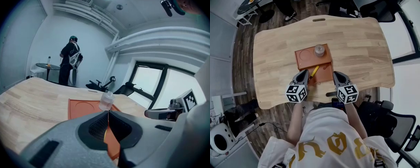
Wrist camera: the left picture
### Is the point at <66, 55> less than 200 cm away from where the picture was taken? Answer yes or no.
Yes

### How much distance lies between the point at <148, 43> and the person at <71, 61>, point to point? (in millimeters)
Approximately 1687 mm

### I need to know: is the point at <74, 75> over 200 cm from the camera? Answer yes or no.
No

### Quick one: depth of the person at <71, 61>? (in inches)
Approximately 37.5 in

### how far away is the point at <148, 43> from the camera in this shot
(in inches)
Approximately 30.7 in

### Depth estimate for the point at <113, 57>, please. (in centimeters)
Approximately 183.0 cm

